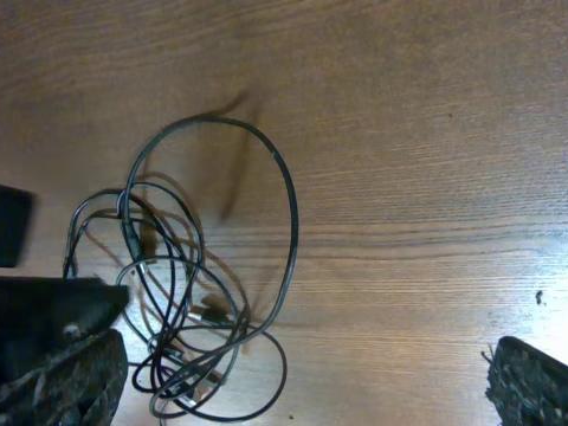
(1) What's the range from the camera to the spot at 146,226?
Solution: 34.8 cm
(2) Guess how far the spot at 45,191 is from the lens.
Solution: 37.6 cm
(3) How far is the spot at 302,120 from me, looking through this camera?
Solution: 26.8 cm
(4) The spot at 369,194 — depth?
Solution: 26.9 cm
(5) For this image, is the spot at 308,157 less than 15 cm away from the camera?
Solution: No
